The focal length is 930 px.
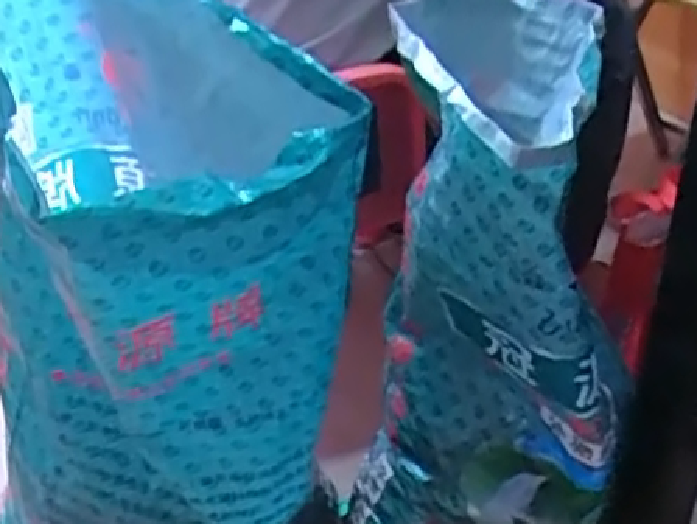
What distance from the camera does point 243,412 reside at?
75.6cm

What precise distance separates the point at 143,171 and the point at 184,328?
324 millimetres

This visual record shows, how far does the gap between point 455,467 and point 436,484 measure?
0.125ft

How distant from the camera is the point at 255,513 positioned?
822 mm

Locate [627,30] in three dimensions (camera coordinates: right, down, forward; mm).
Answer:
(374, -311, 1236)

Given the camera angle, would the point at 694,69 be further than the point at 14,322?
Yes

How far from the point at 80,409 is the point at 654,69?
142.0 centimetres

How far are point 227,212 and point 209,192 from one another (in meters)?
0.019

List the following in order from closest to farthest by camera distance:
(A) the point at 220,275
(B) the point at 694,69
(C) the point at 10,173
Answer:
(C) the point at 10,173
(A) the point at 220,275
(B) the point at 694,69

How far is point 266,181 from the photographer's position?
25.47 inches

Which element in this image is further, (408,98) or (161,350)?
(408,98)

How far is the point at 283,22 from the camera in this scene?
103.0cm

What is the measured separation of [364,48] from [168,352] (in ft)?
1.677

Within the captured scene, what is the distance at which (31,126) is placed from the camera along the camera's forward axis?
874mm

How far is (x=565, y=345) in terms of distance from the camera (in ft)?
2.320

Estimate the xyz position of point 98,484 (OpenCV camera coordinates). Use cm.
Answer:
(-22.3, 19.9, 83.5)

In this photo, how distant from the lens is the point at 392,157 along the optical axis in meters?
1.142

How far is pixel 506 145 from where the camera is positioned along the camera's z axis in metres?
0.617

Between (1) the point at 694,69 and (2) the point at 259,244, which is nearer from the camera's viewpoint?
(2) the point at 259,244

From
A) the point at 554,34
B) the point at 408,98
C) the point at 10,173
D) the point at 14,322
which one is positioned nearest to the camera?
the point at 10,173

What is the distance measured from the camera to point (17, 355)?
2.726ft

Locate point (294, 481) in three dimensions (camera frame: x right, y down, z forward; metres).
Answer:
(-0.048, 0.196, 0.829)

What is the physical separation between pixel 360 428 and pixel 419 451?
83.7cm
